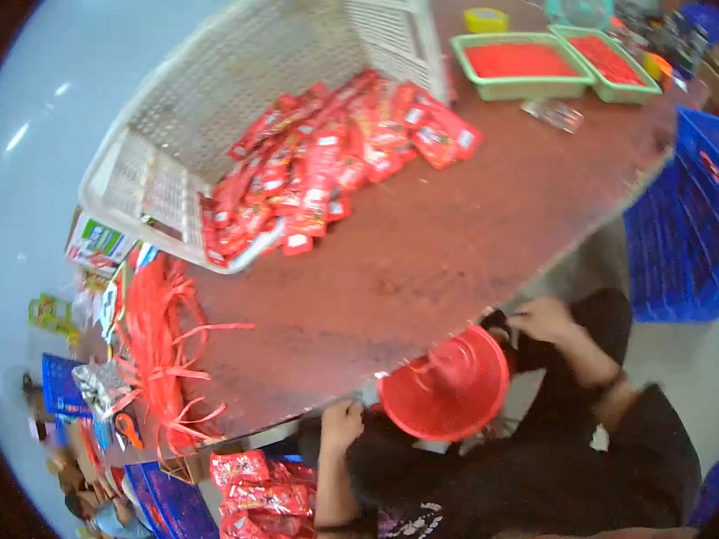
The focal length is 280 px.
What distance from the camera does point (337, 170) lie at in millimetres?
517

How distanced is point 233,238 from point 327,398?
39.1 cm

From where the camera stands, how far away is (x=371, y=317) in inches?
18.21

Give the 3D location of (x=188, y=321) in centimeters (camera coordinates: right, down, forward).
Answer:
(-46.5, 14.3, 63.5)

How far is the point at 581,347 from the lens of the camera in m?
0.297

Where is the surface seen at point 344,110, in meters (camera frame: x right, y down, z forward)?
(-0.039, -0.360, 0.551)

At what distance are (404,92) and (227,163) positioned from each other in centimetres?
52.2

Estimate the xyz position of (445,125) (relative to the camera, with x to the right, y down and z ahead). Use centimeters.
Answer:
(16.6, -28.2, 47.0)

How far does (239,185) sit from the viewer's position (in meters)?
0.598

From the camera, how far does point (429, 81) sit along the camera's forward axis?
42.7 centimetres

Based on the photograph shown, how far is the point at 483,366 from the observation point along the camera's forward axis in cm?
46.7

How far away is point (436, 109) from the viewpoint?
473 mm

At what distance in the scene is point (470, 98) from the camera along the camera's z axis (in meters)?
0.518

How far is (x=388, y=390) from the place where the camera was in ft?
1.620

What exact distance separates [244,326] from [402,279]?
0.335 metres

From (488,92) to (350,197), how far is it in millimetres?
403

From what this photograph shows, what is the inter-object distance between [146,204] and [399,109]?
0.556 meters
